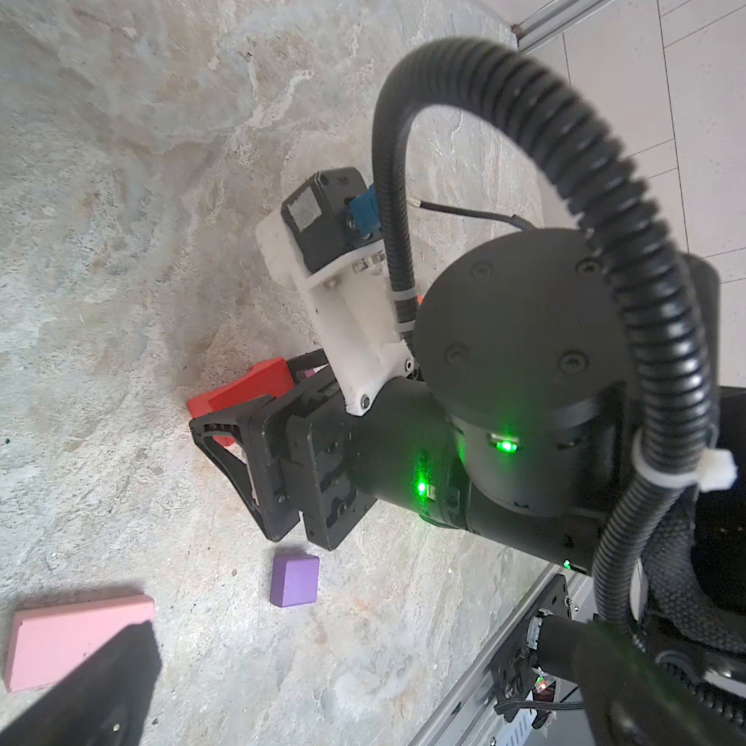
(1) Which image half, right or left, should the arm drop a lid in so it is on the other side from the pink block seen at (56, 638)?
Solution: Right.
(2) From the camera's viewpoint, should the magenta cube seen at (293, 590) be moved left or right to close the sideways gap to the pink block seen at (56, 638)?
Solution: Left.
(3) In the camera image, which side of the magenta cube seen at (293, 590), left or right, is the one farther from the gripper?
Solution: Left.
